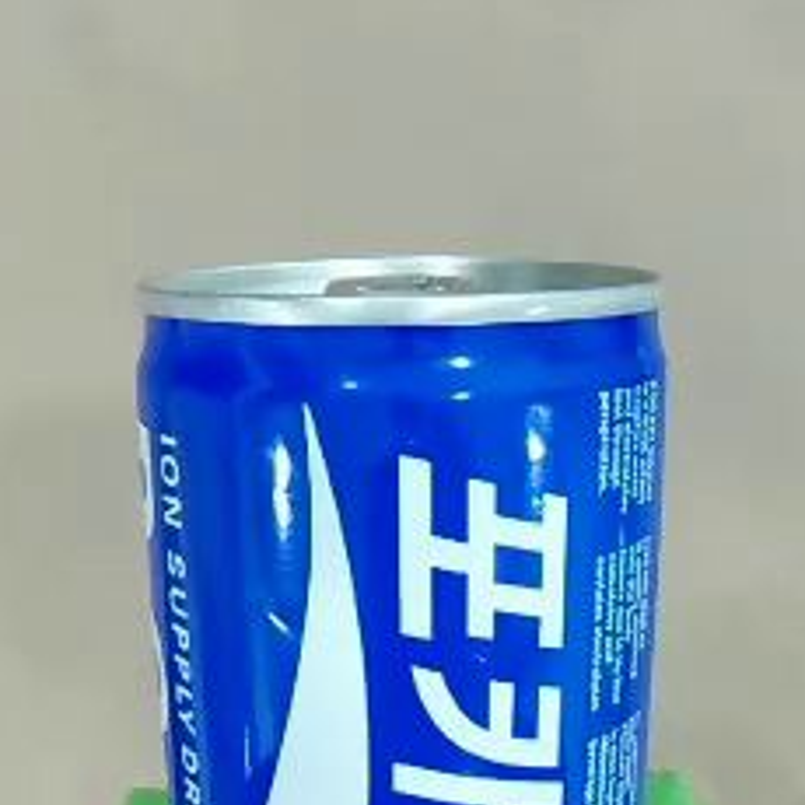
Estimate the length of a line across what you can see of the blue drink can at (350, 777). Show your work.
Actual span ≈ 4.6 cm
Opposite edges: (169, 777), (642, 777)
Span in pixels = 642 − 169 = 473 px
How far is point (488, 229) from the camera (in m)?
0.37
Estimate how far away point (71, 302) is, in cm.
37.8
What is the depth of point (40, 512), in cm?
39.8
